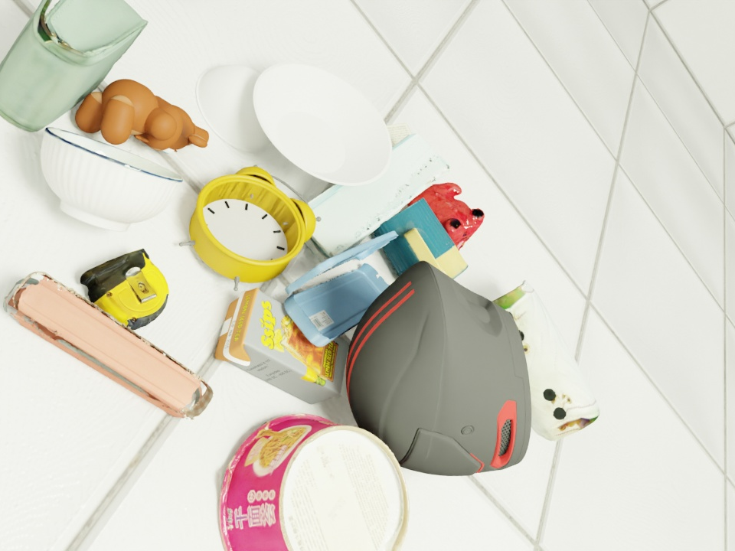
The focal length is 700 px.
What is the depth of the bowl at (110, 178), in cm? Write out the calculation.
Edge pixels: (39, 149), (176, 195)
True span ≈ 12.5 cm
Span in pixels = √((176 - 39)² + (195 - 149)²) = 145 px
Distance from the camera = focal length × true span / span in pixels = 700 × 12.5 / 145 = 60.3 cm
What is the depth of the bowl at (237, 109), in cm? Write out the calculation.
Edge pixels: (239, 65), (239, 150)
True span ≈ 9.8 cm
Span in pixels = 150 - 65 = 85 px
Distance from the camera = focal length × true span / span in pixels = 700 × 9.8 / 85 = 80.7 cm
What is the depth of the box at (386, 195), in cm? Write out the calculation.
Edge pixels: (311, 239), (437, 155)
True span ≈ 17.9 cm
Span in pixels = √((437 - 311)² + (239 - 155)²) = 151 px
Distance from the camera = focal length × true span / span in pixels = 700 × 17.9 / 151 = 83.0 cm
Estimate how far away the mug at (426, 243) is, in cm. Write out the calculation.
Edge pixels: (406, 207), (452, 278)
True span ≈ 10.6 cm
Span in pixels = √((452 - 406)² + (278 - 207)²) = 85 px
Distance from the camera = focal length × true span / span in pixels = 700 × 10.6 / 85 = 87.3 cm
